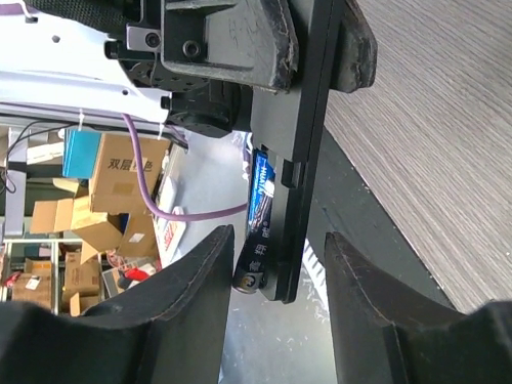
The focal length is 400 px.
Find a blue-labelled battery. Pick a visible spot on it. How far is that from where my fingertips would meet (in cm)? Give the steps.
Where the fingertips would meet: pixel (278, 234), depth: about 14.9 cm
Blue-labelled battery: pixel (249, 272), depth: about 13.9 cm
Forward = object depth - fingertip depth = 13.9 - 14.9 = -1.0 cm
Right of the fingertips: about -1.0 cm
Down from the fingertips: about 1.2 cm
Total distance = sqrt(forward^2 + right^2 + down^2) = sqrt((-1.0)^2 + (-1.0)^2 + 1.2^2) = 1.9 cm
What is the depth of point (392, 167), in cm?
34.8
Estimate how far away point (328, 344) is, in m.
0.404
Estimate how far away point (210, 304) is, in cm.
9.9
